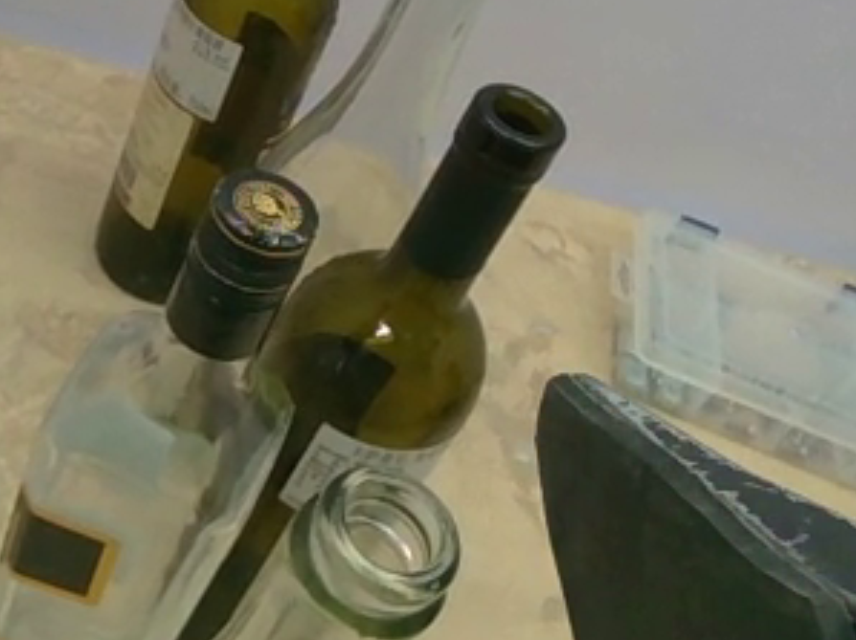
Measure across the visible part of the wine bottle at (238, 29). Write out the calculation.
Actual span: about 7.0 cm
Edge pixels: (174, 2), (314, 62)
Span in pixels = sqrt((314 - 174)^2 + (62 - 2)^2) = 152 px
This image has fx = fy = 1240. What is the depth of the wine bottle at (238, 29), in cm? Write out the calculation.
Distance from the camera = focal length * actual span / span in pixels = 1240 * 7.0 / 152 = 57.1 cm
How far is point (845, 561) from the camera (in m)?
0.087
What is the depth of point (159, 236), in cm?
63.3
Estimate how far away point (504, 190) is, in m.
0.367
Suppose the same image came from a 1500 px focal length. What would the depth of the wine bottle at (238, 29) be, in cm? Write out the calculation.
Distance from the camera = focal length * actual span / span in pixels = 1500 * 7.0 / 152 = 69.1 cm
